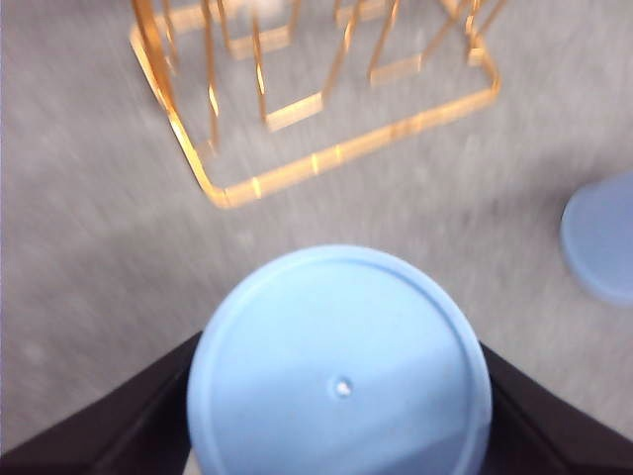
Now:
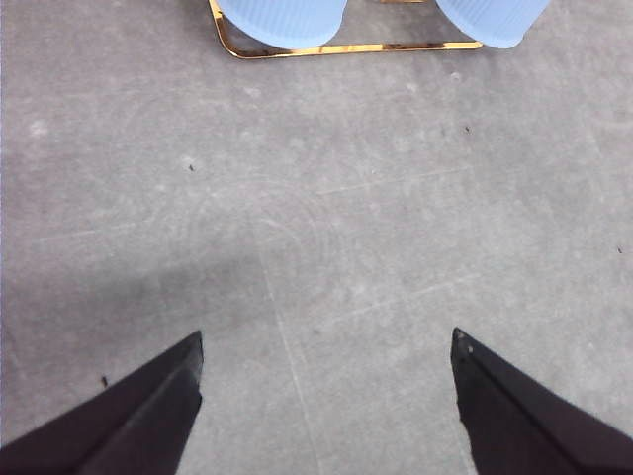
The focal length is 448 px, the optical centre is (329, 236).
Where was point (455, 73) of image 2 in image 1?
[471, 136]
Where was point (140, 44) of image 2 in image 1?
[118, 218]
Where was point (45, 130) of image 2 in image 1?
[39, 348]
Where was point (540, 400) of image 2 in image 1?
on the gripper
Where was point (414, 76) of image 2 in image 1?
[422, 157]
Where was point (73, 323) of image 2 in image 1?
out of view
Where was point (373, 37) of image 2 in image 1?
[366, 127]
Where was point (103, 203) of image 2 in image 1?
hidden
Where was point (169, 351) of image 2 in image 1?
on the gripper
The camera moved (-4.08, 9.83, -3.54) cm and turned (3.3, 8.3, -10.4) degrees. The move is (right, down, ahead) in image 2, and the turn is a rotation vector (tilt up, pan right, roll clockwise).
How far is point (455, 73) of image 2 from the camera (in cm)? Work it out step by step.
In image 1: (471, 136)
Lens distortion: small
With the camera's turn undone = (471, 136) rotated by (-3.3, -8.3, 10.4) degrees = (414, 186)
Shift in y = 186 - 73 = 113 px
Pixels from centre = 186 - 236 = -50 px
Depth = (focal length * move down - pixels from centre * move ahead) / shift = (448 * 9.83 - (-50) * (-3.54)) / 113 = (4403.84 - 177) / 113 = 4226.84 / 113 = 37.4 cm
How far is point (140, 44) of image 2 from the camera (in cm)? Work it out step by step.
In image 1: (118, 218)
Lens distortion: small
With the camera's turn undone = (118, 218) rotated by (-3.3, -8.3, 10.4) degrees = (39, 196)
Shift in y = 196 - 44 = 152 px
Pixels from centre = 196 - 236 = -40 px
Depth = (focal length * move down - pixels from centre * move ahead) / shift = (448 * 9.83 - (-40) * (-3.54)) / 152 = (4403.84 - 141.6) / 152 = 4262.24 / 152 = 28.0 cm
